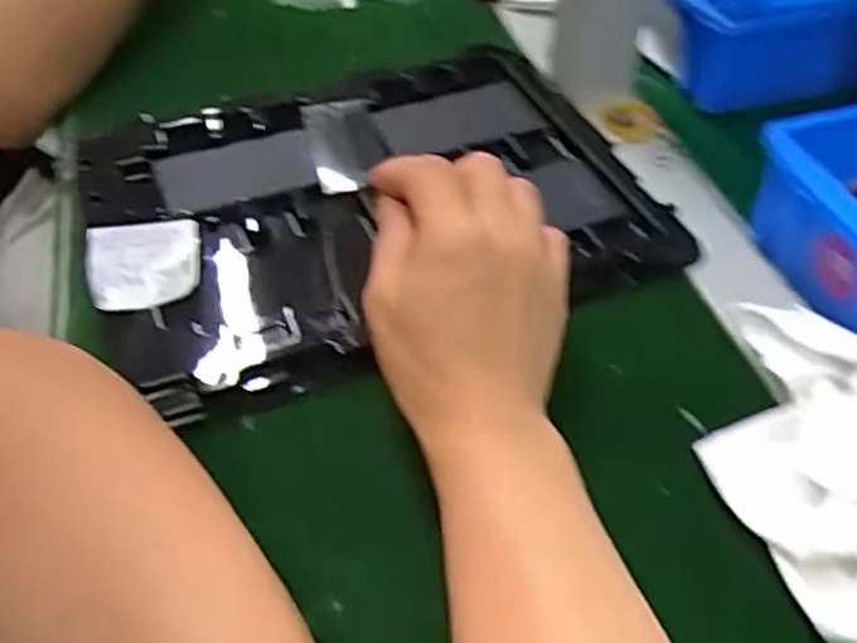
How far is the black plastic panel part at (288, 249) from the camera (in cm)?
44.0
